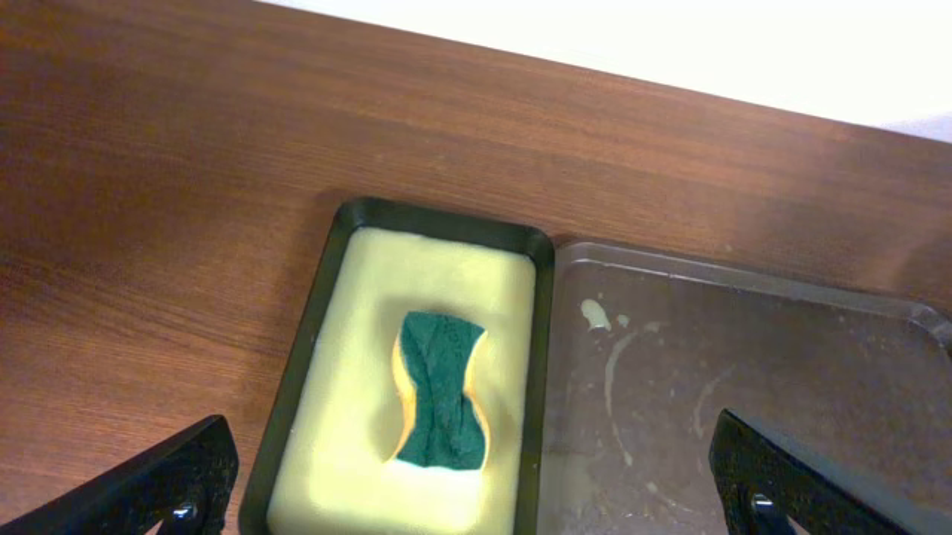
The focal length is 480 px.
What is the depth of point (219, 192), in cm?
45.2
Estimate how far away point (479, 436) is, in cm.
34.0
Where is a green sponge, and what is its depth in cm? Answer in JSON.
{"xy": [439, 388], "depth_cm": 36.0}
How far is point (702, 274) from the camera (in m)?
0.466
